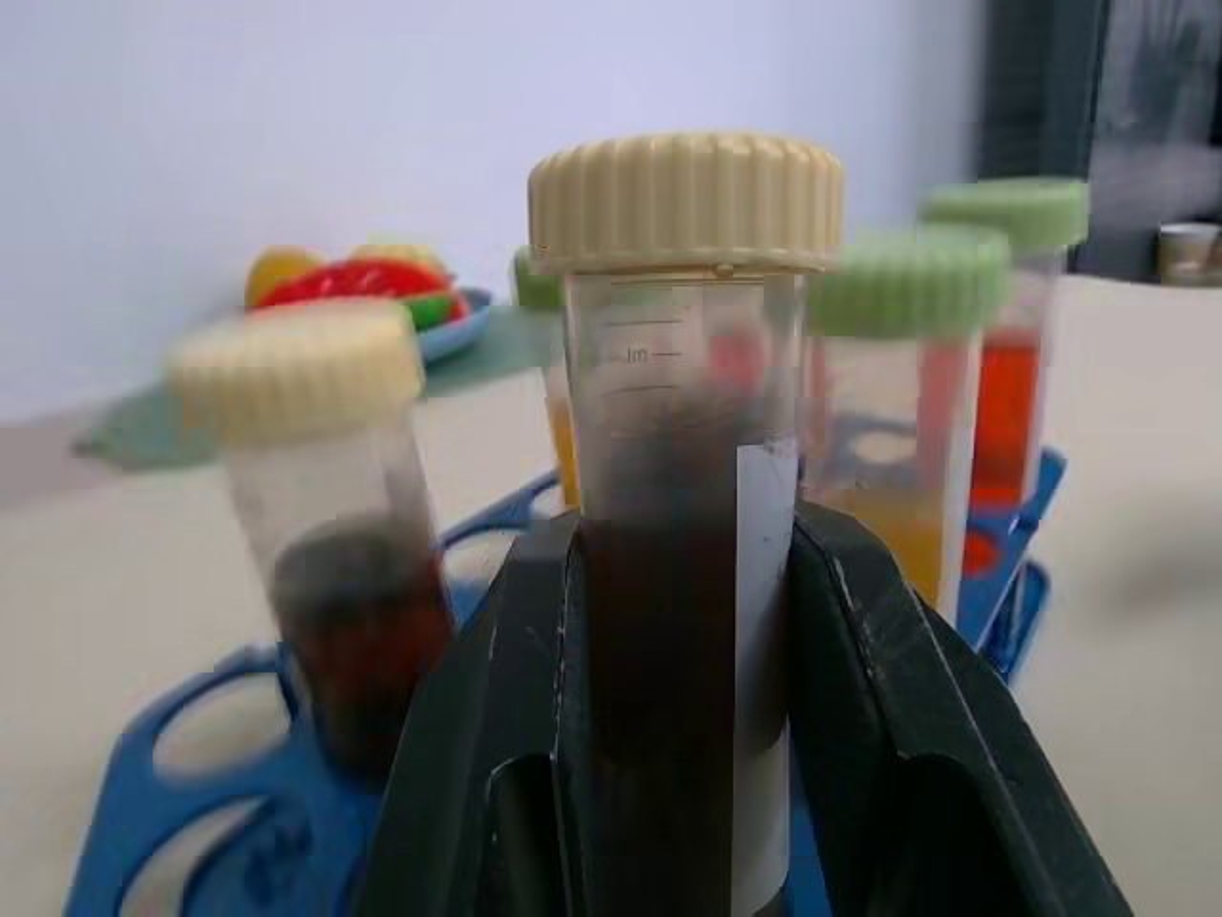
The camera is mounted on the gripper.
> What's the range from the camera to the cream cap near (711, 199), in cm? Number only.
7.0
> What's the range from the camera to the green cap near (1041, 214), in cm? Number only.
16.1
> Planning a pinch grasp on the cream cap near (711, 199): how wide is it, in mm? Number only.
12
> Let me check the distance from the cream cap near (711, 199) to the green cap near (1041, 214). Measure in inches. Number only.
5.0
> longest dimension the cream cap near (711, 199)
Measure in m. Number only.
0.032
